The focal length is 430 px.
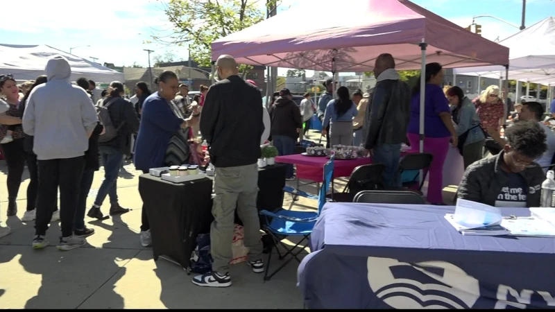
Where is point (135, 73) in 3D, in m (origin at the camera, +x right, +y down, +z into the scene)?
(-13.88, -8.04, 42.28)

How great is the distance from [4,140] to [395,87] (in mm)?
4200

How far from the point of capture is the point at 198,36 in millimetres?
11539

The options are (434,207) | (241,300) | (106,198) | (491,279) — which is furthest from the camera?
(106,198)

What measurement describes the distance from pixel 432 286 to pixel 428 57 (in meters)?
6.41

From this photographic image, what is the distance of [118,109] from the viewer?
5055mm

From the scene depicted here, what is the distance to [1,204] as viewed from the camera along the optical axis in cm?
598

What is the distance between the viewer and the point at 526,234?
2.16 m

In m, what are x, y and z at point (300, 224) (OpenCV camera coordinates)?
(0.20, 0.59, 3.71)

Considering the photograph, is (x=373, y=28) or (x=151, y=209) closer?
(x=151, y=209)

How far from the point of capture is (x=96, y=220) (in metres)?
5.17

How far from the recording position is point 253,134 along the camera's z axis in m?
3.37

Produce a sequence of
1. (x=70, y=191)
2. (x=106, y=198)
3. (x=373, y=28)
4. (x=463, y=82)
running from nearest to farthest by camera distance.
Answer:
(x=70, y=191)
(x=373, y=28)
(x=106, y=198)
(x=463, y=82)

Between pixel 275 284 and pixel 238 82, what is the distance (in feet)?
5.34

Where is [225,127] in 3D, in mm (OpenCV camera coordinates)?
(-389, -211, 3252)

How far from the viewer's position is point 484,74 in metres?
13.7

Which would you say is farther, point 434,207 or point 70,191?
point 70,191

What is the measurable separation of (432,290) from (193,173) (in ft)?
7.01

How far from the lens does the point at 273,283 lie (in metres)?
3.50

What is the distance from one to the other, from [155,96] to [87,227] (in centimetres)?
186

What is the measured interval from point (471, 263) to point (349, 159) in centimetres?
294

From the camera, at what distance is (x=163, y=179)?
3.58 meters
